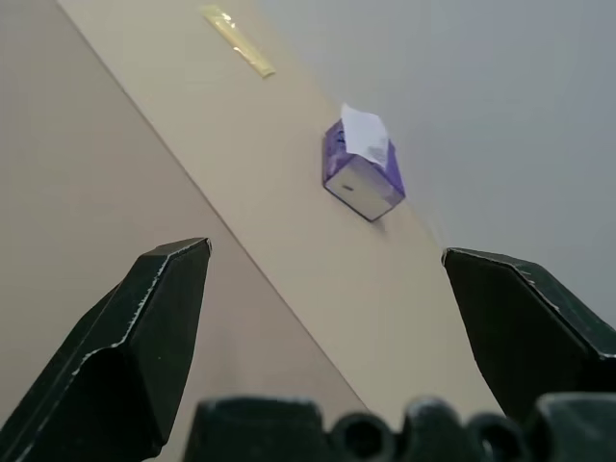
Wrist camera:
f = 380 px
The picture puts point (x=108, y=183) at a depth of 24.1 cm.
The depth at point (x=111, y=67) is 30.2 cm.
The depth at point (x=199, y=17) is 48.1 cm.
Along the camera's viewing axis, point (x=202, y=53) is 43.5 cm out.
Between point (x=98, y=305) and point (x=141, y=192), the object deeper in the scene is point (x=141, y=192).
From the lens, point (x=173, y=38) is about 40.5 cm away.
